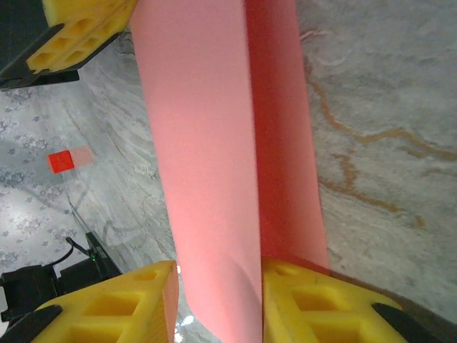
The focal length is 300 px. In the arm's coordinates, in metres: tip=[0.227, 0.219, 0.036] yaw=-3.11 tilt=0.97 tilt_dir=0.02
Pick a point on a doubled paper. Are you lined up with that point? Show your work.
Doubled paper: pixel (212, 129)
Where the gripper would land if it went straight down: (259, 249)
Error right in the picture: about -0.028 m
Error up in the picture: about 0.036 m
Picture right, in the arm's axes = (cos(yaw), sin(yaw)) = (cos(-3.11), sin(-3.11)) = (-1.000, -0.032)
Picture up, in the arm's axes = (-sin(yaw), cos(yaw)) = (0.032, -1.000)
Move = error right * picture right + error up * picture up = -0.028 * (-1.000, -0.032) + 0.036 * (0.032, -1.000) = (0.029, -0.035) m
Target = tip + move = (0.227, 0.219) + (0.029, -0.035) = (0.256, 0.184) m
Length of the move = sqrt(0.029^2 + (-0.035)^2) = 0.045 m
Lined up (within 0.02 m)? 0.045 >= 0.02, so no
